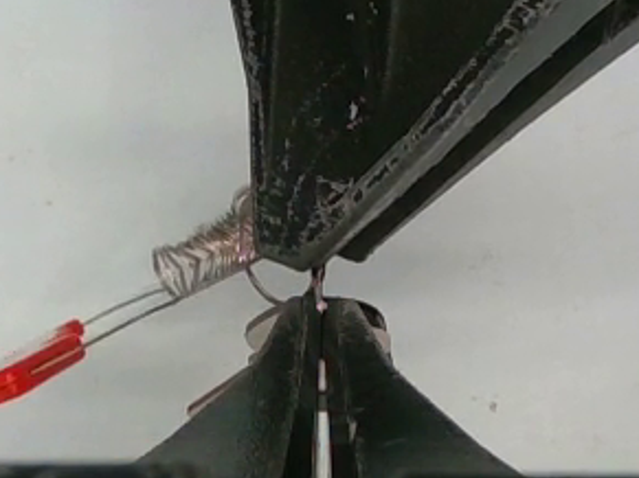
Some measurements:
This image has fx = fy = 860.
Taking depth into account, the spot at pixel (420, 454) and the spot at pixel (615, 150) are 40.2cm apart.
The real-world distance between the spot at pixel (53, 367) and the spot at pixel (624, 382) is approximately 27.1cm.
Measured from the camera, the spot at pixel (624, 382) is 42.6cm away.
Weighing the spot at pixel (420, 454) against the spot at pixel (615, 150) for camera distance, the nearer is the spot at pixel (420, 454).
From where the picture was taken, the spot at pixel (499, 93) is about 11.0cm away.
In this image, the depth of the spot at pixel (53, 367) is roughly 33.7cm.
The distance between the camera and the spot at pixel (161, 108) comes out to 36.8cm.
